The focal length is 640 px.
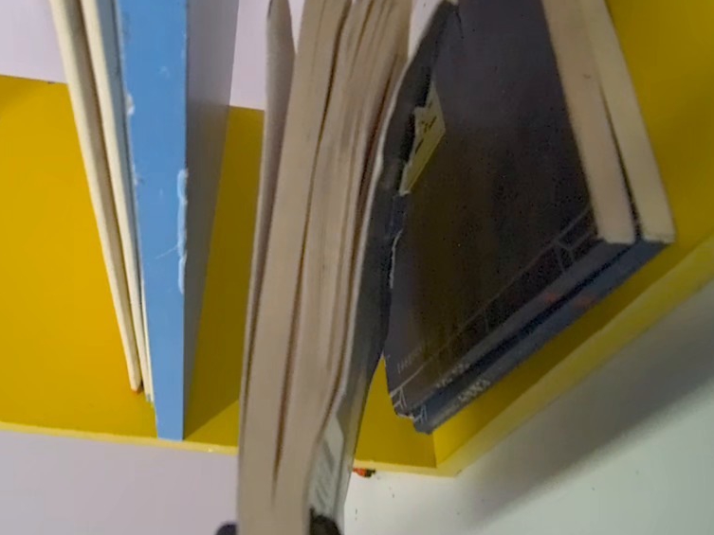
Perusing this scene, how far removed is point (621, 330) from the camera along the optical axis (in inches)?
7.99

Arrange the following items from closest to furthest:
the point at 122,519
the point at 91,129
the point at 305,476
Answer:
the point at 305,476 → the point at 91,129 → the point at 122,519

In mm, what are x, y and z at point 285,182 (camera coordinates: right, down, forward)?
(-12, -13, 101)

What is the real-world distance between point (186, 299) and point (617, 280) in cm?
12.2

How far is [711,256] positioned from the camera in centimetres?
16.9

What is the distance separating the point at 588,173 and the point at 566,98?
2.4 cm

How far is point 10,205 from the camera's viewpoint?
12.69 inches

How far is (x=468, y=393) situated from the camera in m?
0.28

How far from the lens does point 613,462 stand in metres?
0.21

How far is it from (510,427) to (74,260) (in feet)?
0.72

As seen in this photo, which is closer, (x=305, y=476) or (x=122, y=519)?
(x=305, y=476)

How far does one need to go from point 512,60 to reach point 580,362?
0.311ft

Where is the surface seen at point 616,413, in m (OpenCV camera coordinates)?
(0.076, 0.039, 0.211)

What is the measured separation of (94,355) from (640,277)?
0.24 metres

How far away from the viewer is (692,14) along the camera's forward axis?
0.17 m

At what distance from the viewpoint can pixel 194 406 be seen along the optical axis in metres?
0.30

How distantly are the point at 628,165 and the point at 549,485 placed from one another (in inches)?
4.63

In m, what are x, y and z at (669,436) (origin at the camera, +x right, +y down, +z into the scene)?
(0.080, 0.040, 0.187)

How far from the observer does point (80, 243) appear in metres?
0.32

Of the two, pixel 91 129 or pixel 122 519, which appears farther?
pixel 122 519

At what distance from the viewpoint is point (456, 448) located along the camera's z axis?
30.7 cm

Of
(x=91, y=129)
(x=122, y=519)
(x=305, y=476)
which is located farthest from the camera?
(x=122, y=519)

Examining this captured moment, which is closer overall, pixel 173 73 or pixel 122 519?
pixel 173 73
